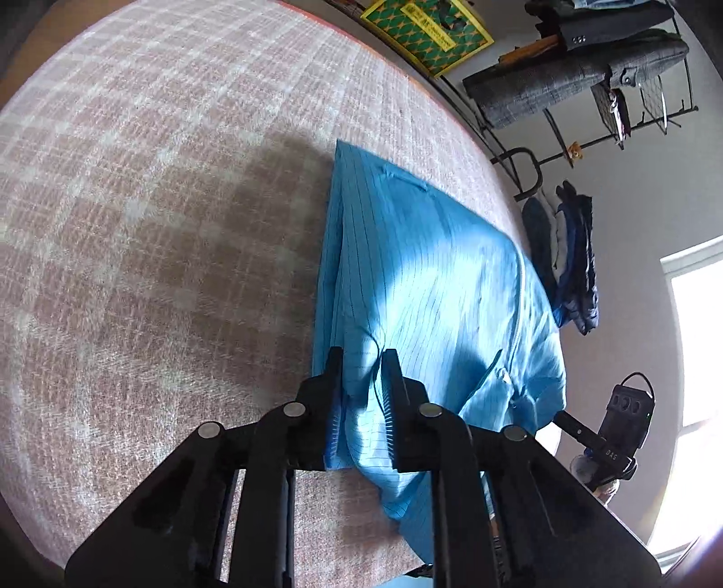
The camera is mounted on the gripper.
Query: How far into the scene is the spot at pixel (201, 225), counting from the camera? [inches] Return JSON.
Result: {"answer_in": 5.2}
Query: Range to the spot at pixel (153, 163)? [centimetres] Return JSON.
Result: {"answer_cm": 11.7}
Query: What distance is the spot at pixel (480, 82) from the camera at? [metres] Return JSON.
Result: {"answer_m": 0.694}
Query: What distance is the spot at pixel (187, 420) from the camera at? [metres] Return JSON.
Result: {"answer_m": 0.104}
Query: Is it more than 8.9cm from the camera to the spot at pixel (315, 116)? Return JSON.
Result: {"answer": true}
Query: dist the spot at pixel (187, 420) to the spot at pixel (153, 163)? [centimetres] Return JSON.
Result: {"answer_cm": 14.2}
